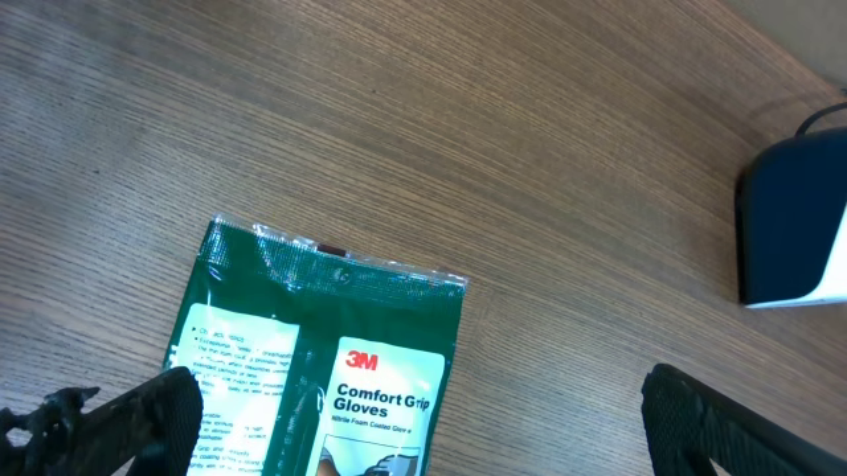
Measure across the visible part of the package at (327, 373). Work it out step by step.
True span ≈ 13.7 cm
Endpoints: (172, 337), (441, 401)
Span in pixels = √((441 − 172)² + (401 − 337)²) = 277 px
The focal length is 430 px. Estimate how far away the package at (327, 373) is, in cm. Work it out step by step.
Depth = focal length × true span ÷ span in pixels = 430 × 13.7 ÷ 277 = 21.3 cm
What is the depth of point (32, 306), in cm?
18.6
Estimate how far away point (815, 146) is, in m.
0.27
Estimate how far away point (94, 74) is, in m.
0.20
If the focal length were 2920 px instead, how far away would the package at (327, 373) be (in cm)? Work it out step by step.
Depth = focal length × true span ÷ span in pixels = 2920 × 13.7 ÷ 277 = 144.4 cm
